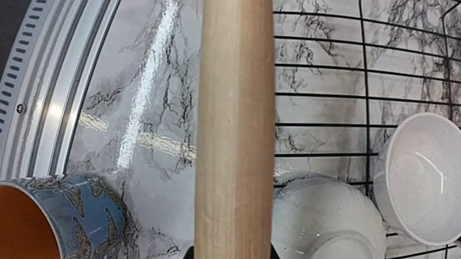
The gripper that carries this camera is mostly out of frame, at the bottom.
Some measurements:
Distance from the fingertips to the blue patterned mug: 0.21 meters.
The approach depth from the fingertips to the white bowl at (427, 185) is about 0.10 meters.
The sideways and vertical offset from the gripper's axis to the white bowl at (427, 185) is 0.19 meters right and 0.07 meters down.
